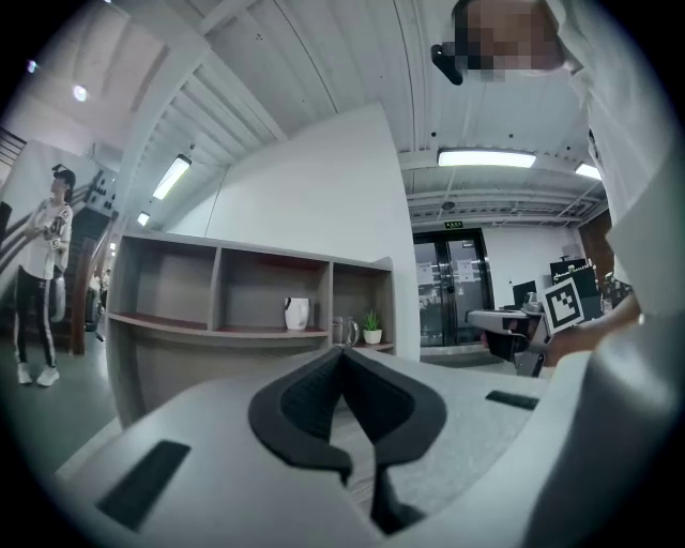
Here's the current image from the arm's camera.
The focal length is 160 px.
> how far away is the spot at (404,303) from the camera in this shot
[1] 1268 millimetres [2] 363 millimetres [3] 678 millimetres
3
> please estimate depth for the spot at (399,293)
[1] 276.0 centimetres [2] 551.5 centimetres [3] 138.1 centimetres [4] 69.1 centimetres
4
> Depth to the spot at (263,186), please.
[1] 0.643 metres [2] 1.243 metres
2
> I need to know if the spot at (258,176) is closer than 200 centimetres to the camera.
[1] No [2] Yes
2
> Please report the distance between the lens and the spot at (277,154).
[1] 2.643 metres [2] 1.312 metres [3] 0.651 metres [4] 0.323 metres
2
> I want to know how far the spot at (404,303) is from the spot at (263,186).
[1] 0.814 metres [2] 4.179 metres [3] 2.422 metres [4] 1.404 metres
4
